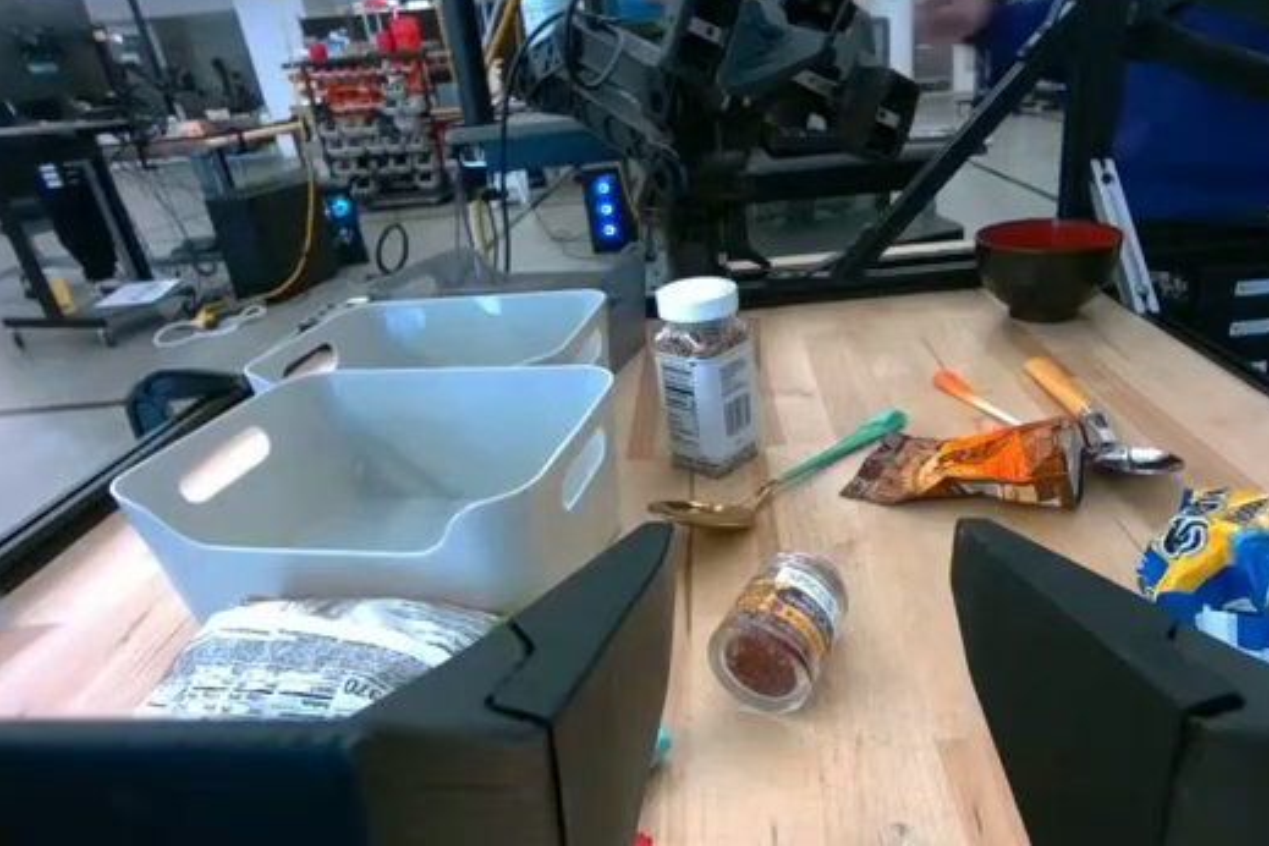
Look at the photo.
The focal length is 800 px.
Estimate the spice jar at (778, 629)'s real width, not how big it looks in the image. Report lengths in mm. 38
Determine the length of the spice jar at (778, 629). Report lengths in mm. 61
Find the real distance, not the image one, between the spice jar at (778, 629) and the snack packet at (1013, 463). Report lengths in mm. 173
